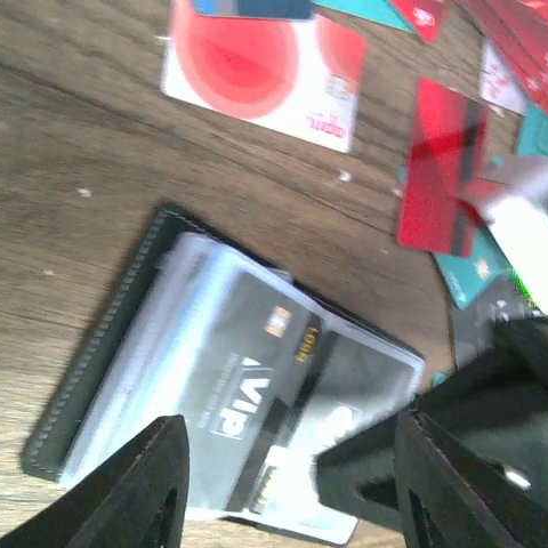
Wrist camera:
**Question:** if the hand moves 1 inch straight ahead, does it still fall short of the card holder at pixel <50, 440>
**Answer:** yes

**Question:** Align with the card holder at pixel <50, 440>: left or right?
**Answer:** left

**Question:** Determine the vertical component, in the gripper camera image, of the card holder at pixel <50, 440>'s offset from the gripper's pointing line. Measure in inches.
**Answer:** down by 2 inches

**Question:** What's the approach-axis offset to the teal VIP card at pixel <469, 274> from the fingertips in inches?
**Answer:** approximately 6 inches

**Question:** I'm aiming for the teal VIP card at pixel <469, 274>: left or right from here?
**Answer:** right

